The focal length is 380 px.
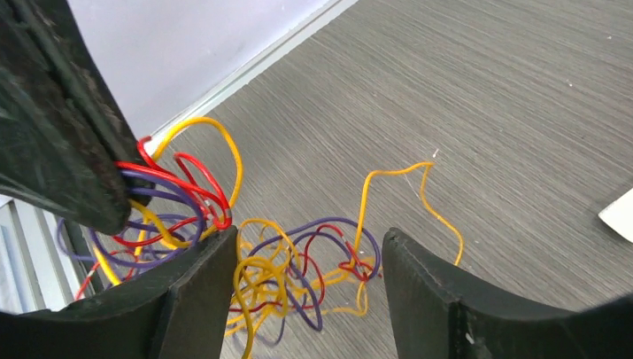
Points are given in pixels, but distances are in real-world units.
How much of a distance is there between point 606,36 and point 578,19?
3.6cm

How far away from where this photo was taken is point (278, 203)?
1.251 ft

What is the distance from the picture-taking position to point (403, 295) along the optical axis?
11.5cm

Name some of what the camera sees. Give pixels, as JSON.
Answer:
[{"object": "cables", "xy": [298, 269]}]

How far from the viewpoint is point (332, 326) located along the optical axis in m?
0.31

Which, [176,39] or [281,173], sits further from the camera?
[176,39]

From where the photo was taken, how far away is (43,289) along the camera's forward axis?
39.9 centimetres

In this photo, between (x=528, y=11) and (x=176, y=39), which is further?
(x=176, y=39)

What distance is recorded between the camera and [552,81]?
37.4cm

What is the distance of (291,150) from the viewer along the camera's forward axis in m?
0.41

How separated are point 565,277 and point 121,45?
51.1 centimetres

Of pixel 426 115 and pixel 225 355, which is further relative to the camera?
pixel 426 115

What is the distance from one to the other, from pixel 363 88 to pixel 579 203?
23.7 cm

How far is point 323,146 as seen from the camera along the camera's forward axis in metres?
0.40

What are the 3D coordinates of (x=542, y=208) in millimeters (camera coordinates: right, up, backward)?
(185, -24, -312)

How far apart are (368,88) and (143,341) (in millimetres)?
395

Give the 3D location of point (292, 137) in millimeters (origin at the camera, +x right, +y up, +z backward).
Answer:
(-26, 45, -422)

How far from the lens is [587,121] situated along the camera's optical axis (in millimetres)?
342
